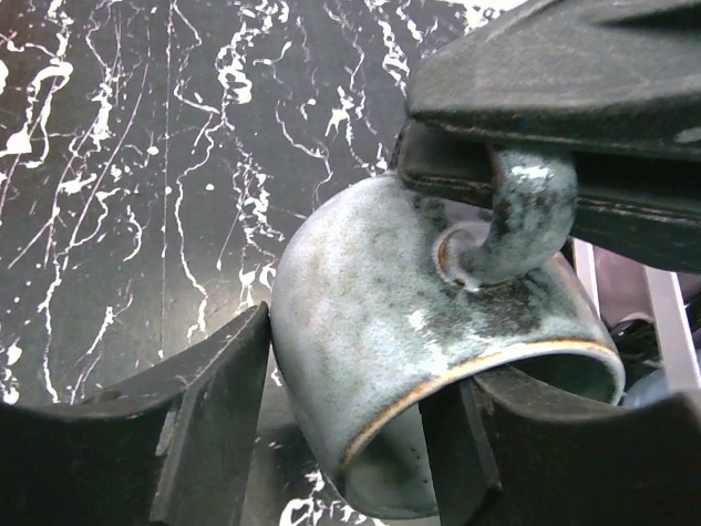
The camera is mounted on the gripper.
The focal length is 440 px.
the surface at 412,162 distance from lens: 89mm.
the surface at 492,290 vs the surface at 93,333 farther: The surface at 93,333.
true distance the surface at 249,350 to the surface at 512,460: 81mm.
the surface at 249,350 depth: 125mm.
